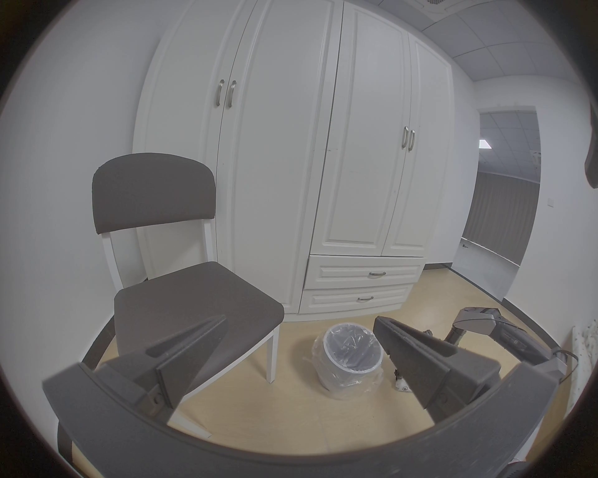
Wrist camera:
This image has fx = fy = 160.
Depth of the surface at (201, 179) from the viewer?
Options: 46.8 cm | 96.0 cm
46.8 cm
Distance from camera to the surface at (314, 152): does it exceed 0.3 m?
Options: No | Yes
Yes
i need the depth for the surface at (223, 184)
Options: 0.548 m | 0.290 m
0.548 m
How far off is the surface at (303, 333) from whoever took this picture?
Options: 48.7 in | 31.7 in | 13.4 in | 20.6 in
31.7 in
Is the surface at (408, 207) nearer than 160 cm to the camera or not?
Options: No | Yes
Yes
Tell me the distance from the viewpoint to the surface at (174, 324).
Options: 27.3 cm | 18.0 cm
27.3 cm
